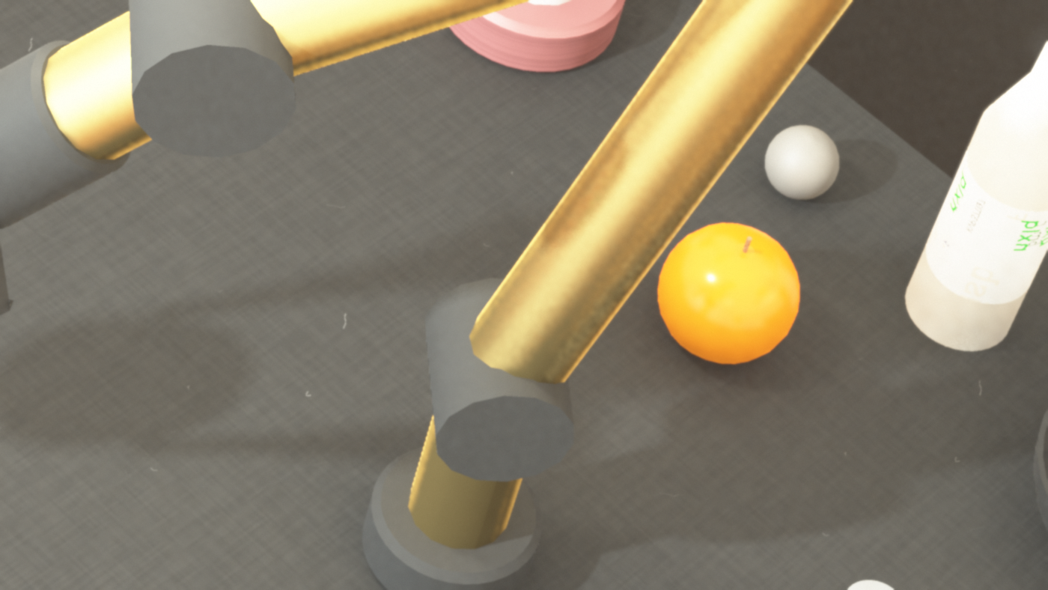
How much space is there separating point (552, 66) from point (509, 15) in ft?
0.14

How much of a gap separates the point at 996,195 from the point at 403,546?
37.0 cm

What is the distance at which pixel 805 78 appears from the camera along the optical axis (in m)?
2.06

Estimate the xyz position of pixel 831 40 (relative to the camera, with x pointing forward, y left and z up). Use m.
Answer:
(2.578, -0.221, 0.183)

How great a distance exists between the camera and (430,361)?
1685 millimetres

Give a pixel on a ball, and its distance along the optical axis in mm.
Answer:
(802, 162), 1966 mm

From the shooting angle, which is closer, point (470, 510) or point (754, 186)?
point (470, 510)

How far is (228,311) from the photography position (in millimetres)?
1860

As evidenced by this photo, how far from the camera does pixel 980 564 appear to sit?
1.85 metres

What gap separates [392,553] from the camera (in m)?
1.74

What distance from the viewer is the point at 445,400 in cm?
165.7

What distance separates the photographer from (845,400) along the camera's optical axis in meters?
1.91

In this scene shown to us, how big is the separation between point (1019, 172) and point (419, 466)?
355 millimetres

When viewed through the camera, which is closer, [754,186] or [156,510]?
[156,510]

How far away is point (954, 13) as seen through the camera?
248.1 cm

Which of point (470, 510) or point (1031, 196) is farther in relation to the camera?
point (1031, 196)

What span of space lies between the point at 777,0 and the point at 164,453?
0.47 meters

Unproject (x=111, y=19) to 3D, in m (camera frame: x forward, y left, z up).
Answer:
(1.979, 0.228, 0.152)
